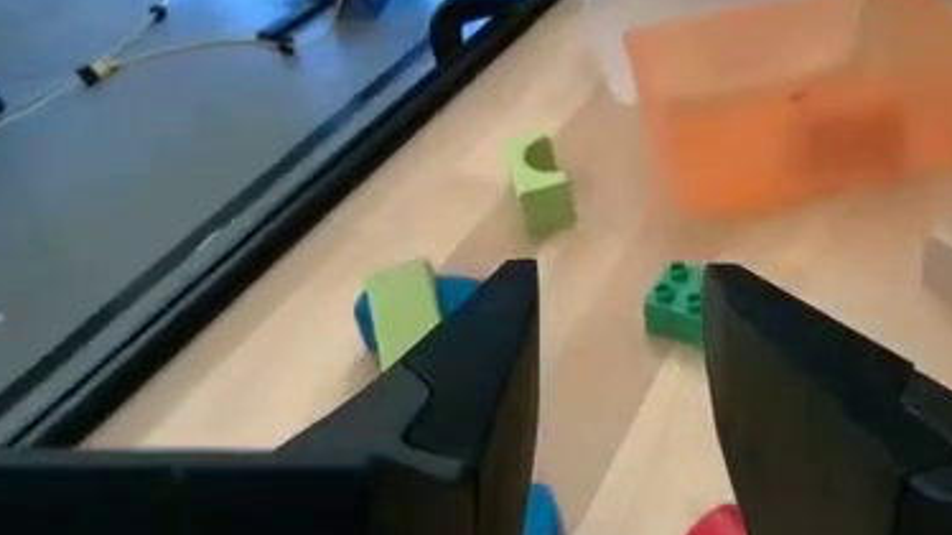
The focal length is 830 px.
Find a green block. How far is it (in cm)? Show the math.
Pixel: (673, 304)
Opposite edges: (672, 336), (675, 262)
Span in pixels = √((675 − 672)² + (336 − 262)²) = 74 px
Real span ≈ 3.5 cm
Distance = focal length × real span ÷ span in pixels = 830 × 3.5 ÷ 74 = 39.3 cm
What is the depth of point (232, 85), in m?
2.714
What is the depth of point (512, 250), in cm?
46.7
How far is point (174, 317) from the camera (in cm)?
44.0
